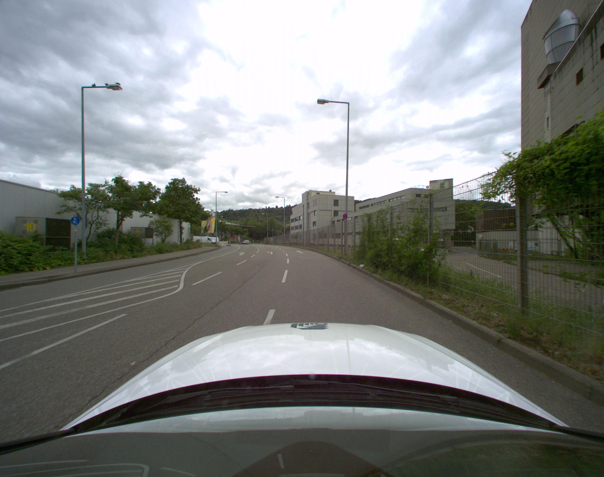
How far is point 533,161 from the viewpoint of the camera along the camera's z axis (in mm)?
3047

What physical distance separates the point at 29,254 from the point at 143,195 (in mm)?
7869

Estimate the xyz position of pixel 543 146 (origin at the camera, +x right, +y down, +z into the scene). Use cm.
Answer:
(323, -122, 308)

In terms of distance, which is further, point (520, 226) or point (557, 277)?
point (520, 226)

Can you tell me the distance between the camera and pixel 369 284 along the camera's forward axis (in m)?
7.37

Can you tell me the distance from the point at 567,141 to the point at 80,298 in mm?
10234

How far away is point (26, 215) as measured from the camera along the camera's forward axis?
13411 millimetres

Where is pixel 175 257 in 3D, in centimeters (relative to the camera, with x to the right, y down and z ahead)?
(-1165, 183, 2011)

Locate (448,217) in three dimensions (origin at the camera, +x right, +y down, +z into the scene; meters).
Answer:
(3.27, -0.45, 5.19)

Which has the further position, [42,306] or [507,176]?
[42,306]

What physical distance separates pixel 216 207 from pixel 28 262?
36255mm

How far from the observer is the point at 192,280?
873cm

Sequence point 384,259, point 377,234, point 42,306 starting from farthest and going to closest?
point 377,234, point 384,259, point 42,306

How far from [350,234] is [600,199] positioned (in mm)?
12218

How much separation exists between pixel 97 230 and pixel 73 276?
814cm

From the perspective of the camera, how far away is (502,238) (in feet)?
12.2

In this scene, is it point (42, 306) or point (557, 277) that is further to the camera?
point (42, 306)

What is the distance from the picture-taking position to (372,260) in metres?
9.68

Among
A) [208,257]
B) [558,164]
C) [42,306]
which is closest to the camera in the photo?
[558,164]

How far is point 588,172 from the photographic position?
8.03 feet

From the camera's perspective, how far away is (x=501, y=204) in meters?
3.73

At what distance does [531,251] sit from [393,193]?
172 feet

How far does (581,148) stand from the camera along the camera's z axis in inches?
98.8
